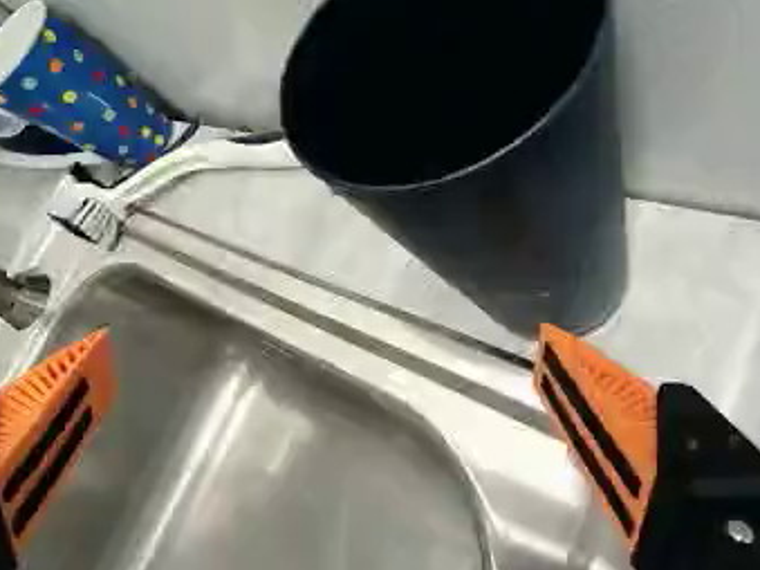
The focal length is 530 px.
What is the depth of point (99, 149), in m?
0.452
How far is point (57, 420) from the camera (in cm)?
14.3
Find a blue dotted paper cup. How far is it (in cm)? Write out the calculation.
Position in the image: (36, 68)
Edge pixels: (57, 134), (100, 48)
Apparent size = √((100 − 57)² + (134 − 48)²) = 96 px
Physical size ≈ 7.6 cm
Distance = focal length × physical size / apparent size = 530 × 7.6 / 96 = 42.0 cm
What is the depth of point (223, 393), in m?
0.558
